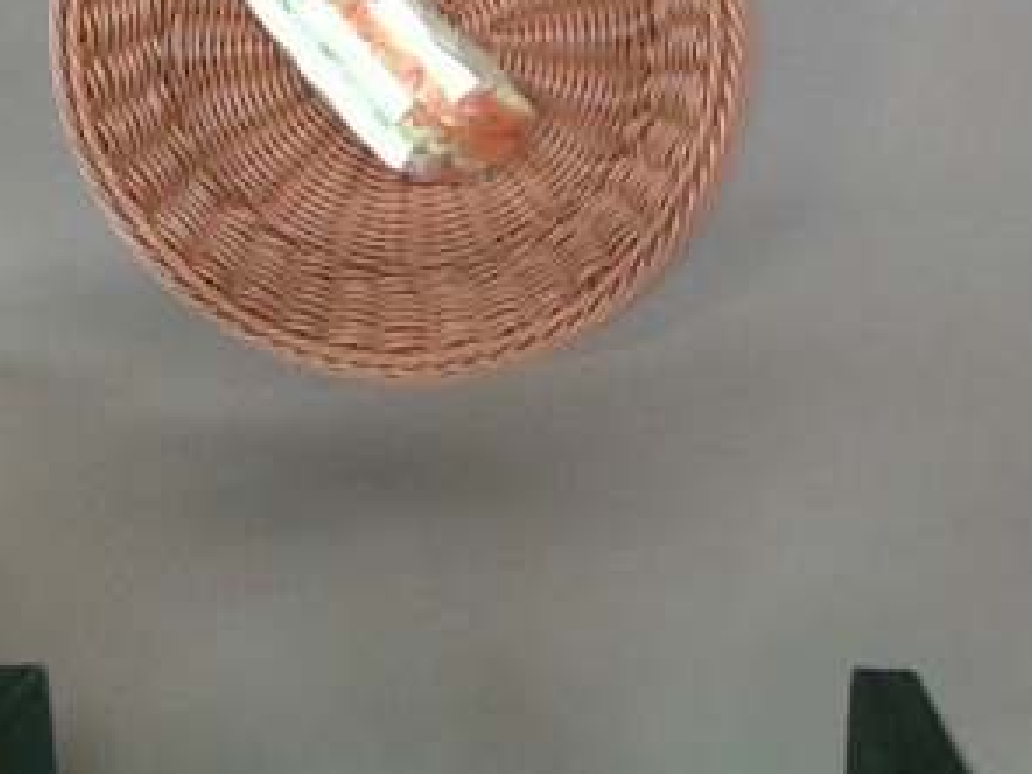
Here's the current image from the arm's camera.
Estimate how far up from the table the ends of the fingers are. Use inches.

19.1 in

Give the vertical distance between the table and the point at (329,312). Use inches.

1.4 in

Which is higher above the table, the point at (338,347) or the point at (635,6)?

The point at (338,347)

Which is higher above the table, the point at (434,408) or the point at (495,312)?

The point at (495,312)

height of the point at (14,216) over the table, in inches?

0.0 in

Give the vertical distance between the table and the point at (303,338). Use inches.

2.1 in

